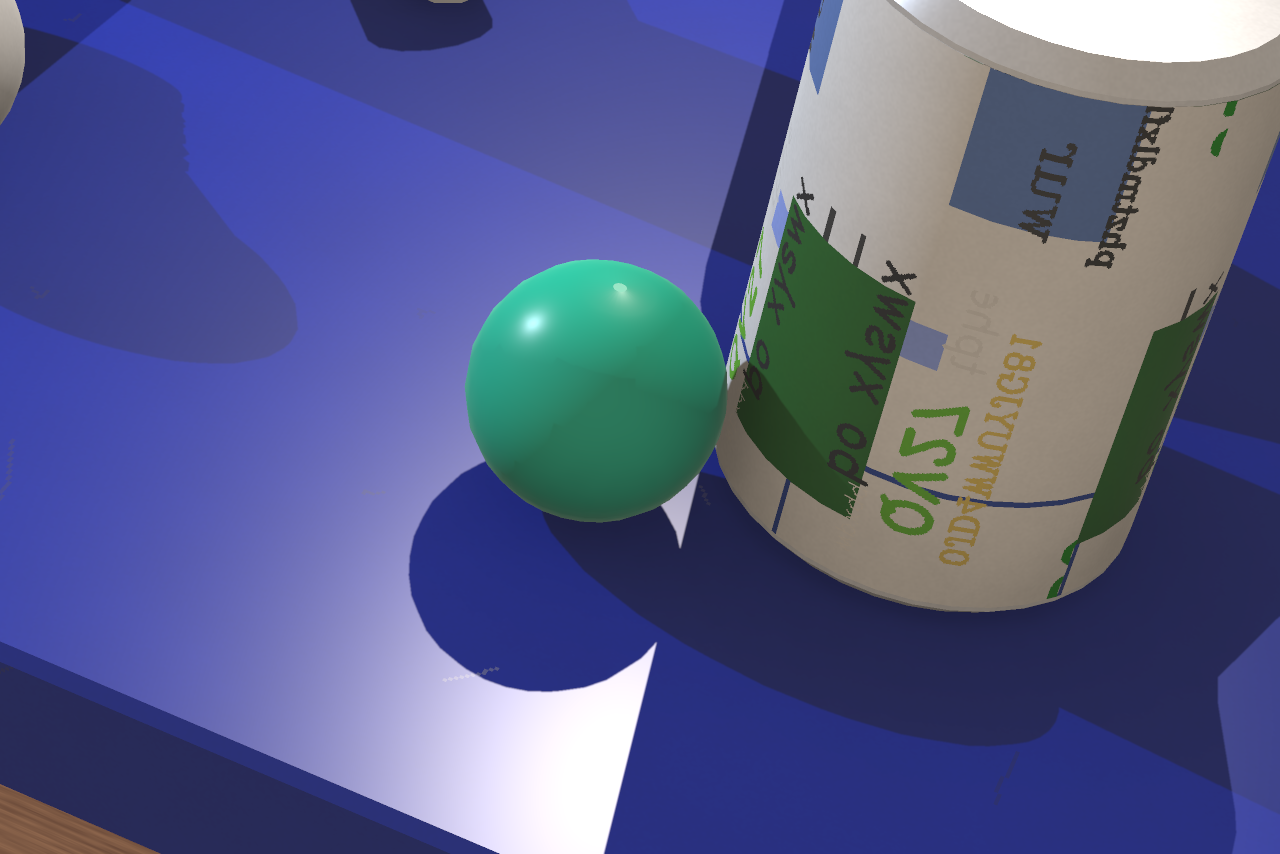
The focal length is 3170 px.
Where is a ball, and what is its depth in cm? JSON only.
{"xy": [596, 390], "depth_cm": 49.6}
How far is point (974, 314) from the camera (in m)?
0.481
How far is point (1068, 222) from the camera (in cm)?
46.9
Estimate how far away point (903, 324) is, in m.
0.487
